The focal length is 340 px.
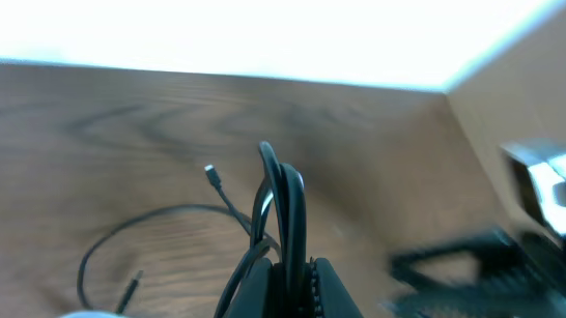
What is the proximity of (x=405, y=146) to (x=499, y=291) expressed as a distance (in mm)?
606

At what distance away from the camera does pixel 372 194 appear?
0.628 metres

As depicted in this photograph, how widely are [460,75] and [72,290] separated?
953 mm

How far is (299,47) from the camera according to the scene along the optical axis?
586mm

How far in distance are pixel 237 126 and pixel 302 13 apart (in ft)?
0.665

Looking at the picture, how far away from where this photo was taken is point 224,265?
445 mm

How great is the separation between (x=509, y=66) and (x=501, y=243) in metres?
0.749

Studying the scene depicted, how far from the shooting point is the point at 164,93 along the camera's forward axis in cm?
51.9

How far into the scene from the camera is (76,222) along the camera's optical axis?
1.281 ft

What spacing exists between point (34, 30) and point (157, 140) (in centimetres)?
18.7

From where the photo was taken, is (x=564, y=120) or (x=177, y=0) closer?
(x=177, y=0)

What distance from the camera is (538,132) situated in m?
0.746

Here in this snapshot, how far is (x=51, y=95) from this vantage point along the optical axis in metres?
0.441

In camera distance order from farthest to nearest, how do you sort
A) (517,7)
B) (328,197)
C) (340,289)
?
(517,7) → (328,197) → (340,289)

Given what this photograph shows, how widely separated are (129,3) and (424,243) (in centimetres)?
61.8

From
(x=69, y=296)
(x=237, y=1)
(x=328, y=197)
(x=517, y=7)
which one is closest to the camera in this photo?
(x=69, y=296)

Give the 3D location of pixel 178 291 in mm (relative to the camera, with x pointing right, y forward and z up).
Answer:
(-124, 406, -159)

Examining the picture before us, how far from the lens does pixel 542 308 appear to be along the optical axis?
155mm

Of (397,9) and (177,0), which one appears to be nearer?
(177,0)

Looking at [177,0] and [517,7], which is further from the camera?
[517,7]

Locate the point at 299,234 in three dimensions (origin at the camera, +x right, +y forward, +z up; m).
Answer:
(0.004, 0.085, -0.019)

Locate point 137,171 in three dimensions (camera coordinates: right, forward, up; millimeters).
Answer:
(-191, 448, -16)

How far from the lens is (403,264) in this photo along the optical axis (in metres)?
0.230
